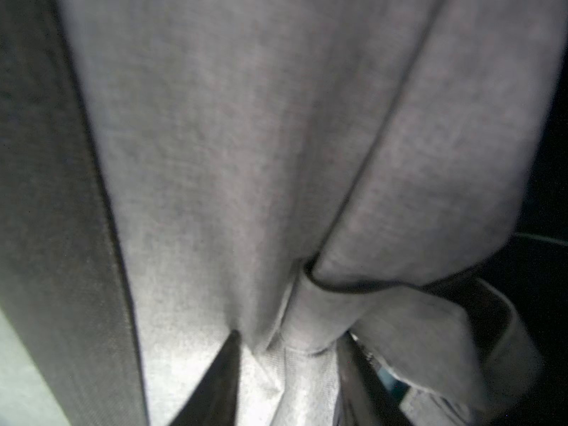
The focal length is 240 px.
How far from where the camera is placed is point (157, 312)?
0.292ft

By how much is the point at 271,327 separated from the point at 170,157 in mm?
61

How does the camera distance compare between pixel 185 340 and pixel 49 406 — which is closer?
pixel 185 340

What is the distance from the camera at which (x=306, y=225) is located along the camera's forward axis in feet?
0.231

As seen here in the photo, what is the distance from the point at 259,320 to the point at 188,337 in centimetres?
3.3

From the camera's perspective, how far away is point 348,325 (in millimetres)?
76

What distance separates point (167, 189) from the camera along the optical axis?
68 millimetres

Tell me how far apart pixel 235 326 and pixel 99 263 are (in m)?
0.051

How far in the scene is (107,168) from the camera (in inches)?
2.60

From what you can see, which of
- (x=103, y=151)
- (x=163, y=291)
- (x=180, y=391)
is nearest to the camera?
(x=103, y=151)

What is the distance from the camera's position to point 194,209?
71mm

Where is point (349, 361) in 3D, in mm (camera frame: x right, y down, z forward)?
(20, 42, 73)

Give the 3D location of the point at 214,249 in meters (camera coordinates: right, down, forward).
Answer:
(-0.022, 0.011, 0.077)

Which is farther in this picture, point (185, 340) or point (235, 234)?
point (185, 340)

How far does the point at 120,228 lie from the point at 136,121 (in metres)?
0.034

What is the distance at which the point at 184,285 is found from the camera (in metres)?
0.083

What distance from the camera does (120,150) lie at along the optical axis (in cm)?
6.4

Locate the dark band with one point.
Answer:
(29, 184)
